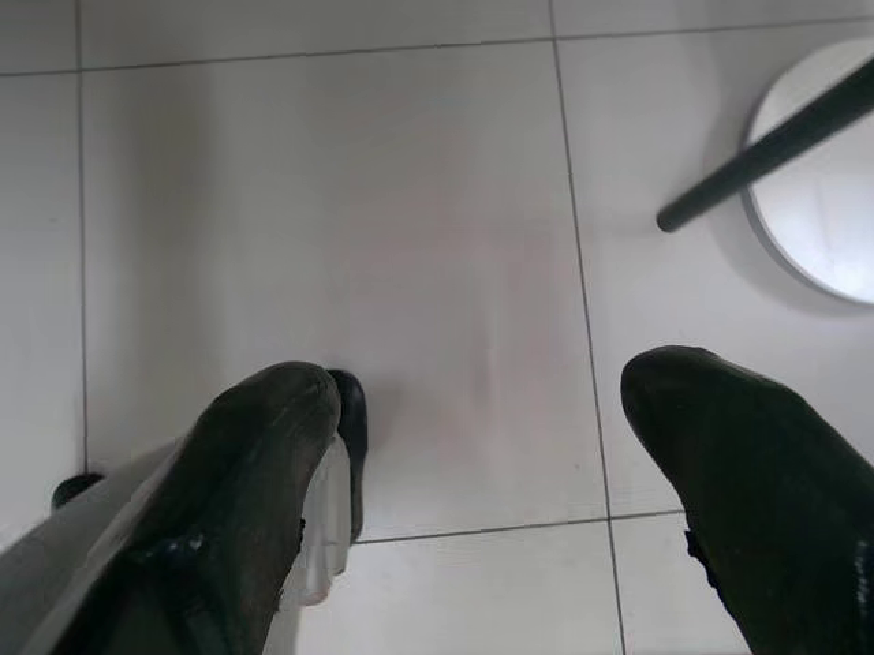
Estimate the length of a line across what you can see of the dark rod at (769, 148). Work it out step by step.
Physical size ≈ 2.6 cm
Opposite edges: (761, 136), (781, 165)
Apparent size = √((781 − 761)² + (165 − 136)²) = 35 px
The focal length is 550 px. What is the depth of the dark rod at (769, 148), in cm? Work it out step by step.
Distance from the camera = focal length × physical size / apparent size = 550 × 2.6 / 35 = 40.9 cm
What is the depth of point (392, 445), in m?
0.593
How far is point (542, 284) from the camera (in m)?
0.606
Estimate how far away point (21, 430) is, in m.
0.575
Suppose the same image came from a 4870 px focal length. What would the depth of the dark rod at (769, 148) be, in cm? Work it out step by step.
Distance from the camera = focal length × physical size / apparent size = 4870 × 2.6 / 35 = 361.8 cm
